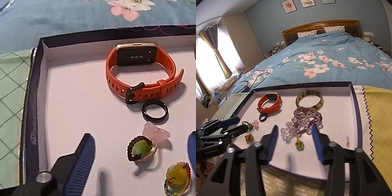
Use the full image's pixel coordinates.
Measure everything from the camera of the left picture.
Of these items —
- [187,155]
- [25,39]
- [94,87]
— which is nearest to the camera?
[187,155]

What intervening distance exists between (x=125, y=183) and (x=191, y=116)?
8.3 centimetres

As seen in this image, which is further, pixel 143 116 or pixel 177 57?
pixel 177 57

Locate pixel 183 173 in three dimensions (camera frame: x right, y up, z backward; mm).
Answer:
(55, -51, -122)

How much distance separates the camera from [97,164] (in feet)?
0.476

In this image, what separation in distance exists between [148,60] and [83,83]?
0.070 metres

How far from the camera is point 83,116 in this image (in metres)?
0.174

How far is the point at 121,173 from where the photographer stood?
0.139 metres

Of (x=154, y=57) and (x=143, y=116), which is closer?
(x=143, y=116)

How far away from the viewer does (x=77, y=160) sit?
3.72 inches

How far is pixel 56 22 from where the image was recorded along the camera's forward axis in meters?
0.398

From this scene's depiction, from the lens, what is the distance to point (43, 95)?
0.606 ft

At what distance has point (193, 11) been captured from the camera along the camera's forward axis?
1.519 ft

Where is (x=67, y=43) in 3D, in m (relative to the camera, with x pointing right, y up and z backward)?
(-0.033, 0.057, -0.212)

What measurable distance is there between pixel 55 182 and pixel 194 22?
1.493 ft

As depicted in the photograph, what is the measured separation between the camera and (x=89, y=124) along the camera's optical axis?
168 mm

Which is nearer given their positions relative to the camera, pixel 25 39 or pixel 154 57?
pixel 154 57

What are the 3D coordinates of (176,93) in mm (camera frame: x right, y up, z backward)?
(73, 4, -184)

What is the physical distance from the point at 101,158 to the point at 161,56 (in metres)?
0.117

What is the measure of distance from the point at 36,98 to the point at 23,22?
299 mm

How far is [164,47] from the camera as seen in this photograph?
0.225m

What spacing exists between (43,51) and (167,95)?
0.131m

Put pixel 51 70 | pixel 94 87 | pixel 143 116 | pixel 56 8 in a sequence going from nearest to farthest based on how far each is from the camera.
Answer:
pixel 143 116 < pixel 94 87 < pixel 51 70 < pixel 56 8
